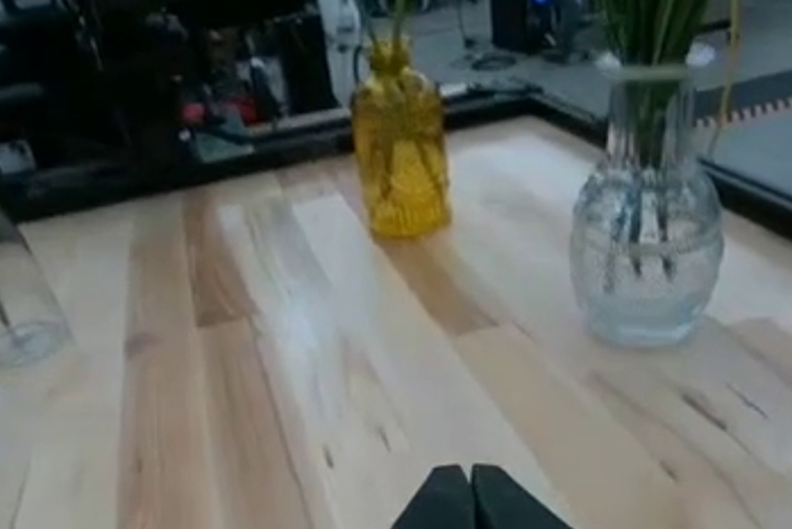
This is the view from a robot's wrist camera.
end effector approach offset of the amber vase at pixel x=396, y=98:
434 millimetres
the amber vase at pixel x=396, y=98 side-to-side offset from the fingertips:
left by 14 millimetres
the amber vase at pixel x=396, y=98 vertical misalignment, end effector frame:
up by 57 millimetres
